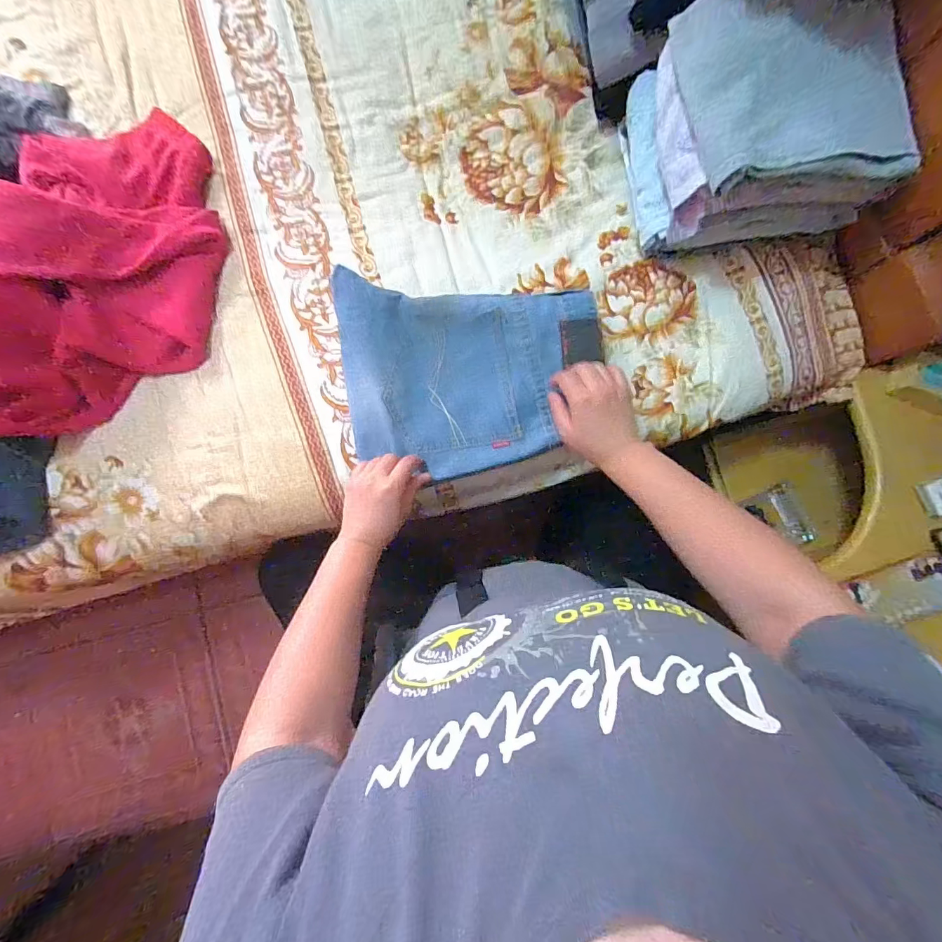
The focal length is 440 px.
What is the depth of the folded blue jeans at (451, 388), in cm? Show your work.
Endpoints: (341, 357), (603, 357)
Physical span ≈ 32.0 cm
Span in pixels = 603 − 341 = 262 px
Distance from the camera = focal length × physical span ÷ span in pixels = 440 × 32.0 ÷ 262 = 53.7 cm
